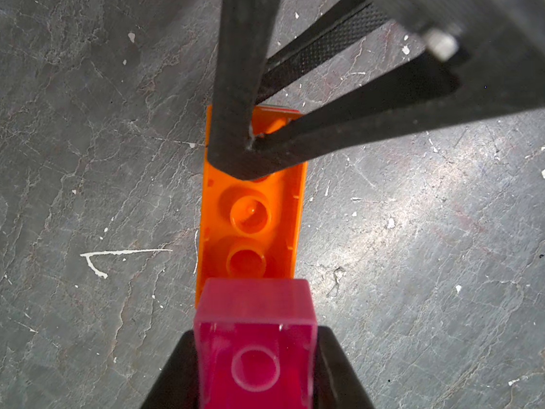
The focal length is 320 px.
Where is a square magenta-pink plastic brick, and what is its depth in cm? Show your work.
Location: (255, 324)
Opposite edges: (197, 353), (314, 354)
Span in pixels = √((314 − 197)² + (354 − 353)²) = 117 px
True span ≈ 2.9 cm
Distance from the camera = focal length × true span ÷ span in pixels = 320 × 2.9 ÷ 117 = 7.9 cm
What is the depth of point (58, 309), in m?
0.253
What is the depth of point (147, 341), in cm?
25.6
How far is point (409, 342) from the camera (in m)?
0.250
